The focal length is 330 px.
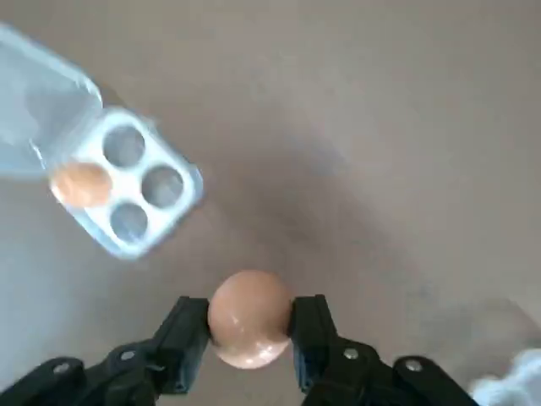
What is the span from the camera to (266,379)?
33.5cm

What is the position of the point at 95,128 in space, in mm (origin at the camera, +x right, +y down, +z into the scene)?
(-149, -65, 273)

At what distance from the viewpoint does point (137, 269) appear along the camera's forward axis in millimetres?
328

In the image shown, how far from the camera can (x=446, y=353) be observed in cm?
30.8

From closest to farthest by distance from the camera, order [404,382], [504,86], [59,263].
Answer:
[404,382] → [504,86] → [59,263]

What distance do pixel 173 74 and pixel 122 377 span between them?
0.263 meters

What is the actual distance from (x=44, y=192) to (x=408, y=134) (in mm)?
350

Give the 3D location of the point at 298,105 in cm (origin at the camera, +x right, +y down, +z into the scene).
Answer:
(2.2, -8.7, 28.2)

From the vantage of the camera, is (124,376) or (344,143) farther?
(344,143)

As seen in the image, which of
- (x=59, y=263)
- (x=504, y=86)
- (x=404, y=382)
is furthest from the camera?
(x=59, y=263)

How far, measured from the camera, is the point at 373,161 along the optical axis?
0.931 ft

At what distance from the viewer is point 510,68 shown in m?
0.258

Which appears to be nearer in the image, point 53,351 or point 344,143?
point 344,143

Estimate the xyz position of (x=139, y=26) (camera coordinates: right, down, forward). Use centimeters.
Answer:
(-11.8, -15.8, 28.5)

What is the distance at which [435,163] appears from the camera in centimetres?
27.8

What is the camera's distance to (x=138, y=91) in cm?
29.6

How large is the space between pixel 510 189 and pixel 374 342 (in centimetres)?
18.4

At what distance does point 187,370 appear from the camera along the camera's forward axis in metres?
0.104

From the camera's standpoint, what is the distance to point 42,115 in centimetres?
26.9

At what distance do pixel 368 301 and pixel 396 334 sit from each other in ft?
0.140

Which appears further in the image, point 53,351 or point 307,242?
point 53,351

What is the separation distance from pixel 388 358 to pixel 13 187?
0.409 m

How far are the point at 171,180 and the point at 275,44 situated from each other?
0.151m
